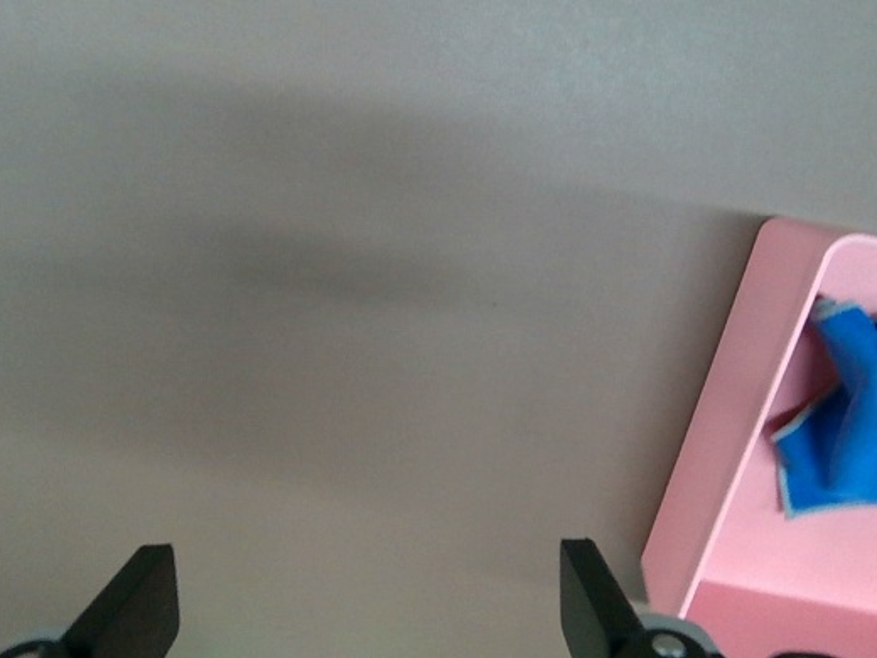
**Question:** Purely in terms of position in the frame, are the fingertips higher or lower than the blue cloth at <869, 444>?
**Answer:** lower

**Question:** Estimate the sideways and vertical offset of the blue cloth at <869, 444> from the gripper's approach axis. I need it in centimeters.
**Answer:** 29.6 centimetres right, then 4.9 centimetres down

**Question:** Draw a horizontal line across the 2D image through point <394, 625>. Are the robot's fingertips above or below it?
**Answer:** above

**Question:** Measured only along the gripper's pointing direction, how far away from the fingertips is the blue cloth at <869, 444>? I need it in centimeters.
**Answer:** 23.1 centimetres

